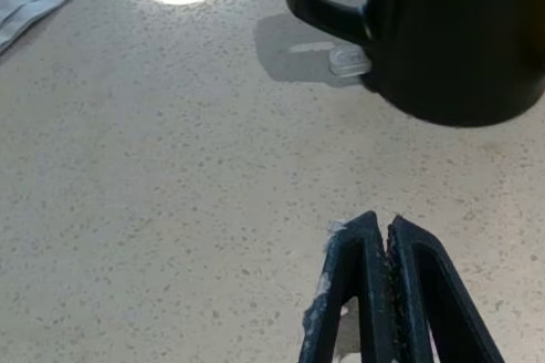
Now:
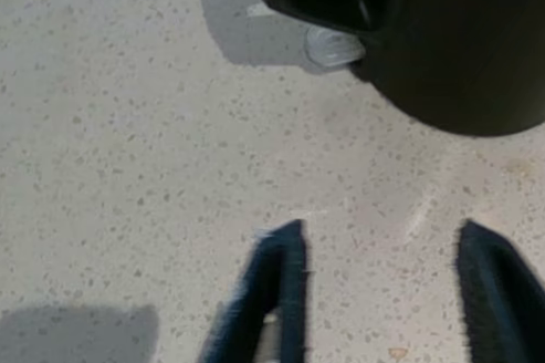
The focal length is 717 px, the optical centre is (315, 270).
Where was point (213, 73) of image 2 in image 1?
[261, 87]
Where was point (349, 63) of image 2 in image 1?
[360, 76]
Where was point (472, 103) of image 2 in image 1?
[451, 94]
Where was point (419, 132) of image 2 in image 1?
[414, 124]
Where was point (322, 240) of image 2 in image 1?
[335, 191]
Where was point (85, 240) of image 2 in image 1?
[158, 187]
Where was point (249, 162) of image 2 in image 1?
[283, 141]
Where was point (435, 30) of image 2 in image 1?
[414, 31]
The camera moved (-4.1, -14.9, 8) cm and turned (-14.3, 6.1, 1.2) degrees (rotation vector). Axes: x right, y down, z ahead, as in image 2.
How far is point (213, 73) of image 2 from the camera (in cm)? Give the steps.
Same point in image 1: (261, 87)
Lens distortion: small
Corrected for the turn = (261, 87) rotated by (14.3, -6.1, -1.2) degrees = (167, -124)
Disparity in y = -124 - 73 = -197 px
Pixels from centre = -124 - 270 = -394 px
Depth = (focal length * move down - pixels from centre * move ahead) / disparity = (717 * (-14.9) - (-394) * 8) / (-197) = (-10683.3 - (-3152)) / (-197) = -7531.3 / (-197) = 38.2 cm
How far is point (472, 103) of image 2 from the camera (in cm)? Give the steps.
Same point in image 1: (451, 94)
Lens distortion: small
Corrected for the turn = (451, 94) rotated by (14.3, -6.1, -1.2) degrees = (376, -111)
Disparity in y = -111 - 103 = -214 px
Pixels from centre = -111 - 270 = -381 px
Depth = (focal length * move down - pixels from centre * move ahead) / disparity = (717 * (-14.9) - (-381) * 8) / (-214) = (-10683.3 - (-3048)) / (-214) = -7635.3 / (-214) = 35.7 cm
